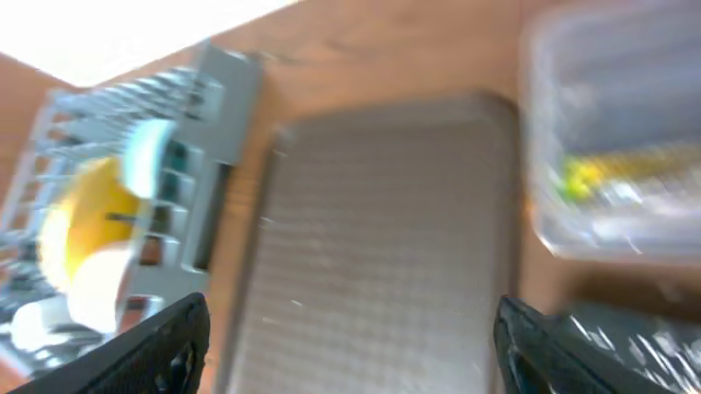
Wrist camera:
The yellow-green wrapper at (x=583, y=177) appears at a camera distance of 0.254m.
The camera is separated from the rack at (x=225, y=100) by 0.489m.
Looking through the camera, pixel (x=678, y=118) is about 0.241m away.
